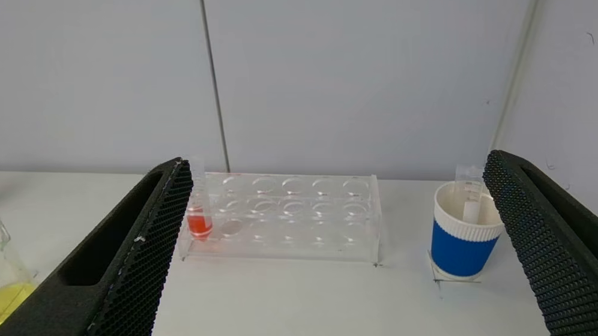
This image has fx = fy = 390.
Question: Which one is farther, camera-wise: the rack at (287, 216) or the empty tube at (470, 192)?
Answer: Farther: the rack

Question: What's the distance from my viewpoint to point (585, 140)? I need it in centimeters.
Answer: Depth: 38.1 centimeters.

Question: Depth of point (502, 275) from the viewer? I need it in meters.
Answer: It's about 0.431 meters away.

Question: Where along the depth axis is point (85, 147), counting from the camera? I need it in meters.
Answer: That's 0.625 meters.

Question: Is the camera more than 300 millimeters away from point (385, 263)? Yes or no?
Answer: Yes

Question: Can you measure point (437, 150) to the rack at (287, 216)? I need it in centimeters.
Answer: About 25.1 centimeters, straight-line.

